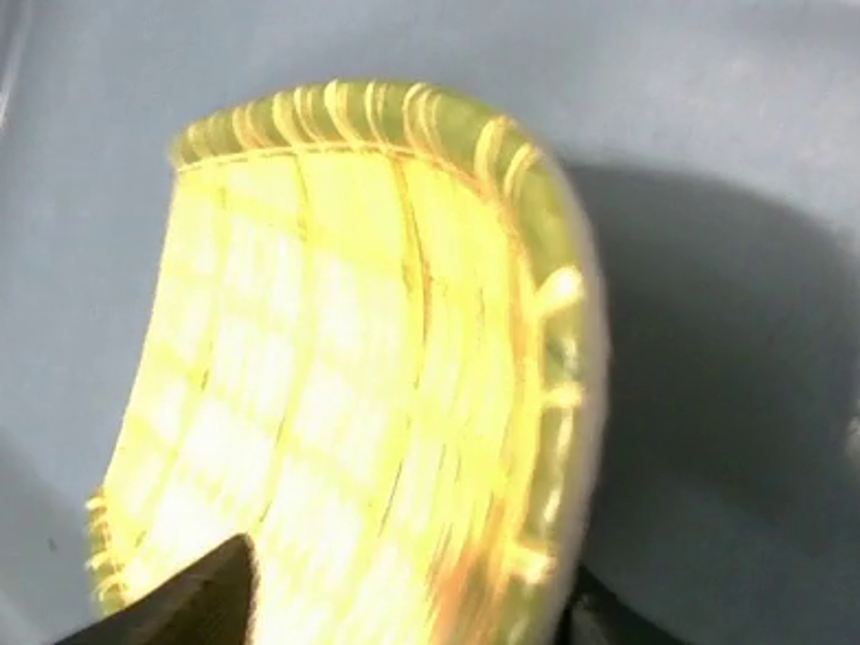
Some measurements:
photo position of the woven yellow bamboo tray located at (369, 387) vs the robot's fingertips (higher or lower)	higher
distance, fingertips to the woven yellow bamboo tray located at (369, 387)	0.053 m
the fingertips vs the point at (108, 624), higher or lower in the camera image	higher
